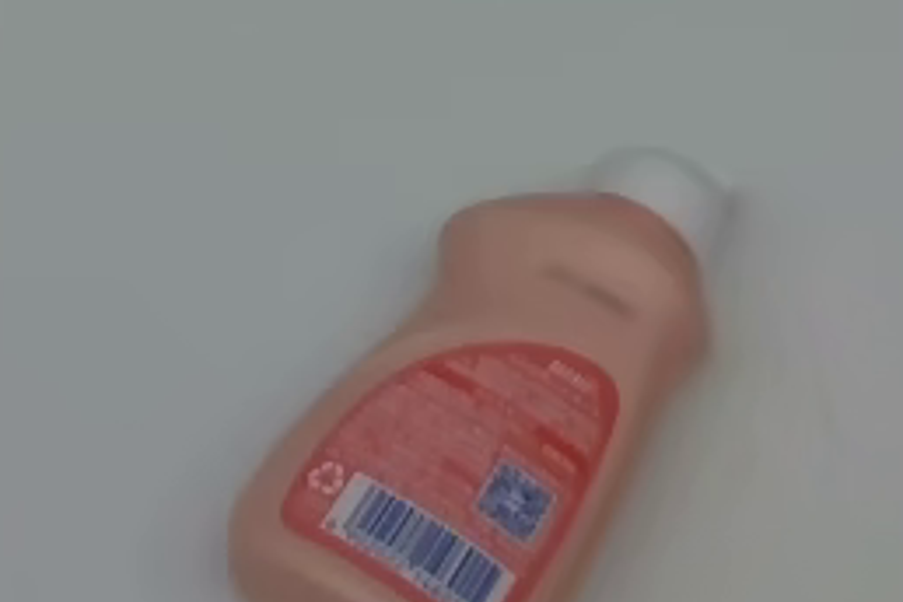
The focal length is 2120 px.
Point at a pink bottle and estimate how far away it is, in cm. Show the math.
Location: (418, 530)
Edge pixels: (396, 333), (618, 492)
Span in pixels = √((618 − 396)² + (492 − 333)²) = 273 px
True span ≈ 4.6 cm
Depth = focal length × true span / span in pixels = 2120 × 4.6 / 273 = 35.7 cm
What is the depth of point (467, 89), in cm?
44.2
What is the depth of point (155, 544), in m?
0.382
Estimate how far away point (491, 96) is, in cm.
44.1
